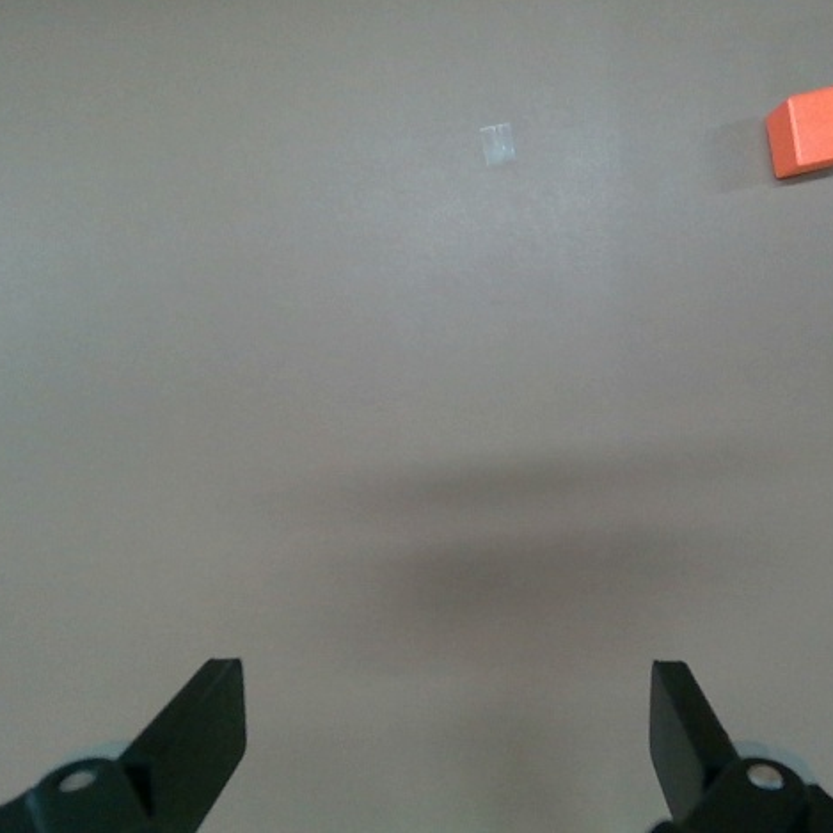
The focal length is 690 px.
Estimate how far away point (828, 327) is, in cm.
55.5
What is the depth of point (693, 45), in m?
0.53
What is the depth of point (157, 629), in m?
0.62
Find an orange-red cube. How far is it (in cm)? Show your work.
Location: (814, 126)
Opposite edges: (807, 92), (825, 166)
Size in the image = sqrt((825 - 807)^2 + (166 - 92)^2) = 76 px
Real size: about 5.4 cm
Distance from the camera = focal length * real size / size in the image = 690 * 5.4 / 76 = 49.0 cm
